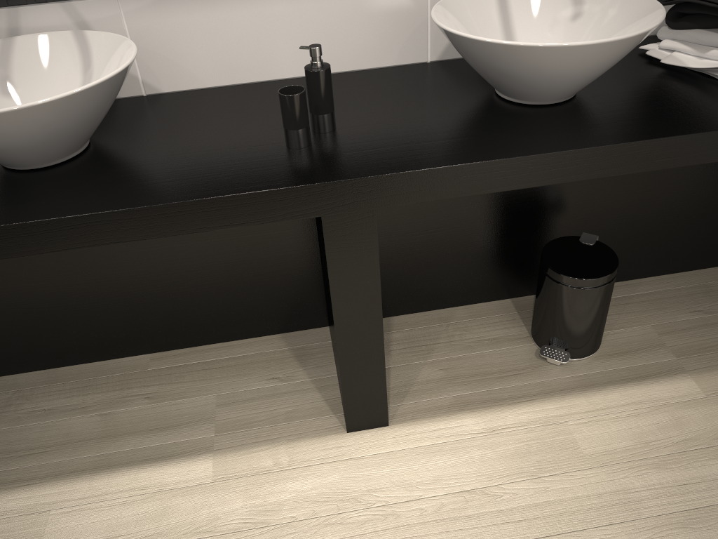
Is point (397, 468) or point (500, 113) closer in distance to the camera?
point (500, 113)

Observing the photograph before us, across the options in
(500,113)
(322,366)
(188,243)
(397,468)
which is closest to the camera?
(500,113)

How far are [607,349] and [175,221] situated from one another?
1.45 metres

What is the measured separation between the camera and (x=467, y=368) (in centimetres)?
201

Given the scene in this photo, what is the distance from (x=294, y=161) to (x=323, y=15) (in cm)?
59

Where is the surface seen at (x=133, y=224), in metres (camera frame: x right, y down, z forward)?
(-0.48, -0.05, 1.33)

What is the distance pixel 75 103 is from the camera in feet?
4.31

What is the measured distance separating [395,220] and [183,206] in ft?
2.74

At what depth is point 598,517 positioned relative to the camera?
5.16 feet

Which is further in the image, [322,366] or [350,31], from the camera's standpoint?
[322,366]

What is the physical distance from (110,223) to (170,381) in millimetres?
886

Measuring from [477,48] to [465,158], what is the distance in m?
0.27

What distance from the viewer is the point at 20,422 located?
195 cm

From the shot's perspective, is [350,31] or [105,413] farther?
[105,413]

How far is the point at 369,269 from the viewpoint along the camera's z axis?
4.92 ft

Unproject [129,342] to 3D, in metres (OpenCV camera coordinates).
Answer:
(-0.78, 0.32, 2.12)

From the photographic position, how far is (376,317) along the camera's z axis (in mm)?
1592

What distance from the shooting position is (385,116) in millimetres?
1601

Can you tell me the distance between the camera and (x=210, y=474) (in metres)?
1.75

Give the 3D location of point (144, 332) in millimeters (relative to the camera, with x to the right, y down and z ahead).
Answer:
(-725, 281, 2103)

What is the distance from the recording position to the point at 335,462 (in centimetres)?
176

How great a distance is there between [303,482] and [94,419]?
2.36 feet

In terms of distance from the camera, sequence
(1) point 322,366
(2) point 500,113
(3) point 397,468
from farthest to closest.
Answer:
(1) point 322,366 > (3) point 397,468 > (2) point 500,113
